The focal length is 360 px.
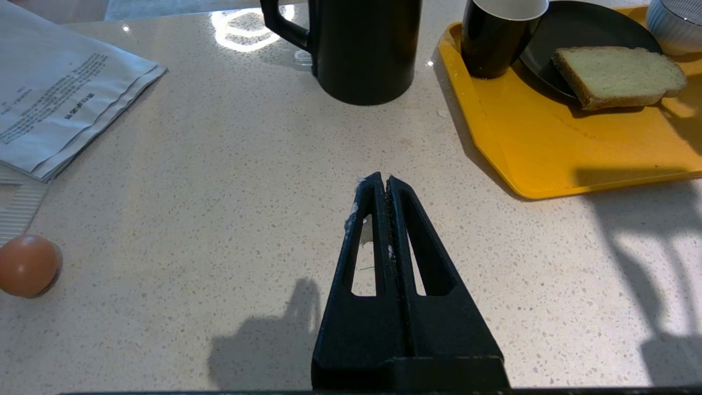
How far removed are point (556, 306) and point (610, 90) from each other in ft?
0.910

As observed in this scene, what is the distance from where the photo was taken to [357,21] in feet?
1.213

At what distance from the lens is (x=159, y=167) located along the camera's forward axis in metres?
0.411

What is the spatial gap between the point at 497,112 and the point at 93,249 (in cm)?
48.8

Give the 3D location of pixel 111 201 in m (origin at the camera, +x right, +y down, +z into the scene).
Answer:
(-0.260, 0.003, 0.391)

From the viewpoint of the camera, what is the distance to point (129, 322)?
1.081 feet

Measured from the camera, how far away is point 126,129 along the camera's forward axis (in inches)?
17.27

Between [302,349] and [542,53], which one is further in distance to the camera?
[542,53]

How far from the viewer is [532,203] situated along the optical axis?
1.292ft

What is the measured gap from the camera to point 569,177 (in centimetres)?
41.0

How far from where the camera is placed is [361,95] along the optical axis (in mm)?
449

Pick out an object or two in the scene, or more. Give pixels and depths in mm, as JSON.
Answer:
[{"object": "brown egg", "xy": [27, 265], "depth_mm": 324}]

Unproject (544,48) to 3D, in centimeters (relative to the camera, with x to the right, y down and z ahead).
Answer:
(27.1, -21.0, 49.9)

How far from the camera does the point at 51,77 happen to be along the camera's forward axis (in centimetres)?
47.4

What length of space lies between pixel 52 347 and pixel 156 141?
23.2cm

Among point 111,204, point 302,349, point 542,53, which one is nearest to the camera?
point 302,349

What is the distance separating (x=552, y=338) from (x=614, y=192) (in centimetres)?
19.3
